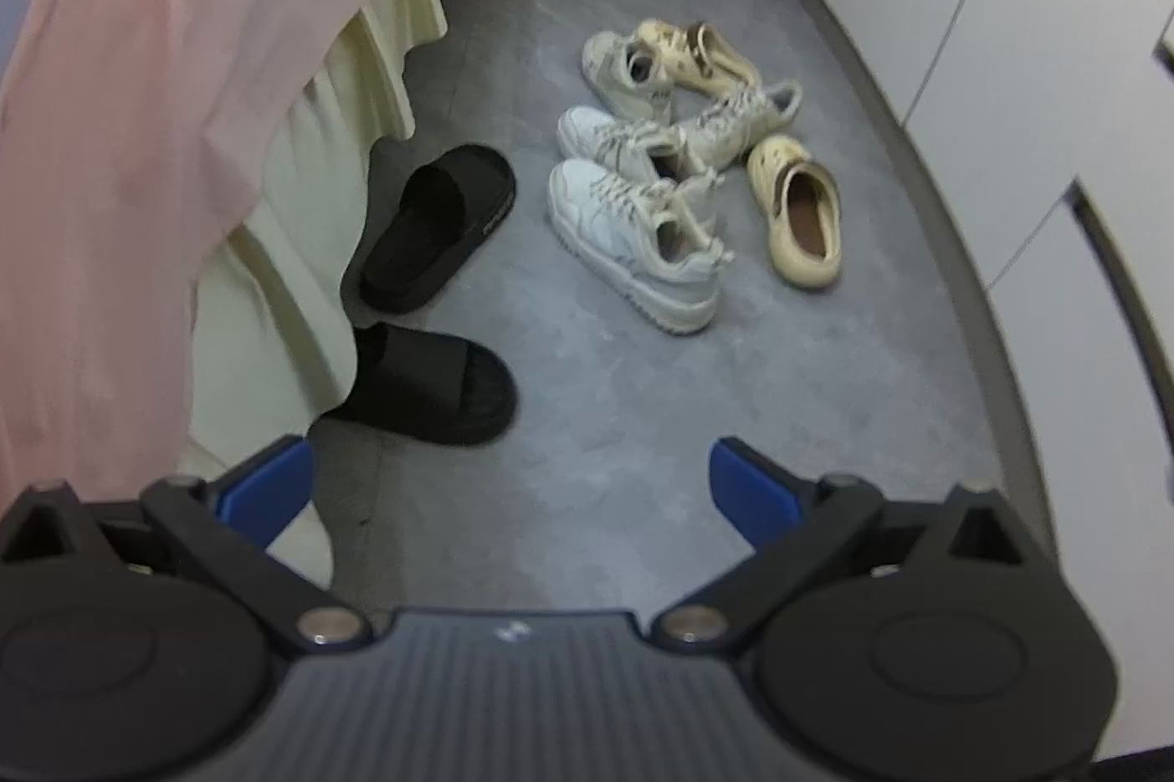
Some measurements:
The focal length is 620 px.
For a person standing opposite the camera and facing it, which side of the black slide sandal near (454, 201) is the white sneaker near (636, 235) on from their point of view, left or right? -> left
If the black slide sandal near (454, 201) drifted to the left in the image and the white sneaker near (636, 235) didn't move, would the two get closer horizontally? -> no
